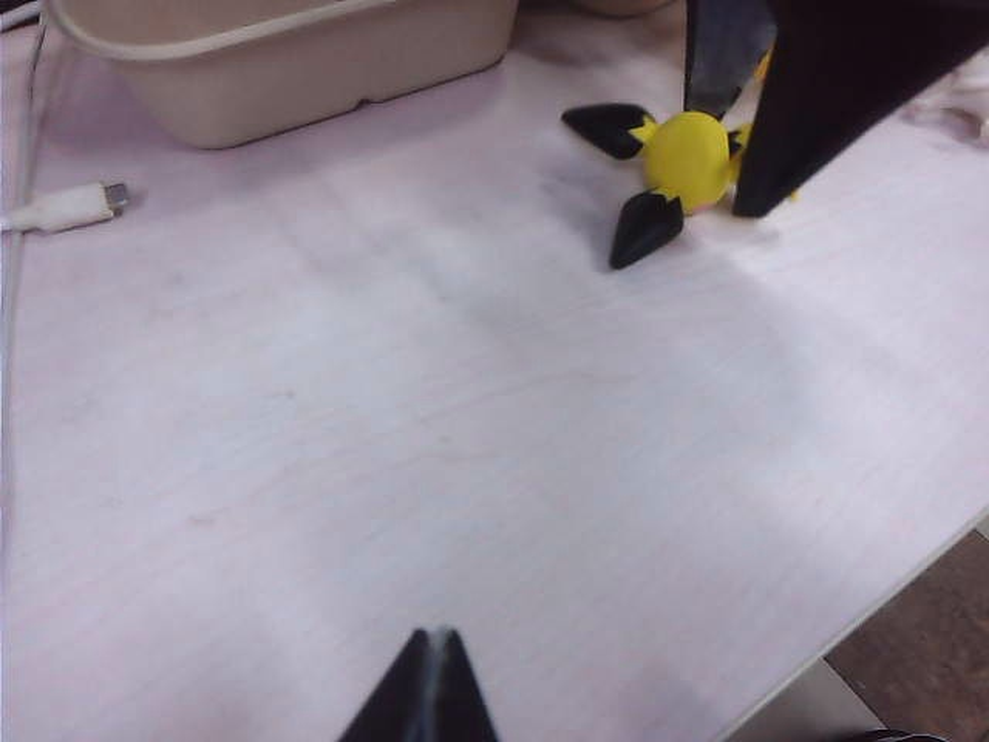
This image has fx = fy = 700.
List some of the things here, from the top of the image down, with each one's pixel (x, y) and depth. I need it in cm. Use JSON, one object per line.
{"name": "beige plastic container", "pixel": [214, 73], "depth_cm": 23.8}
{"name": "white USB cable", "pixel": [91, 203], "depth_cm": 24.1}

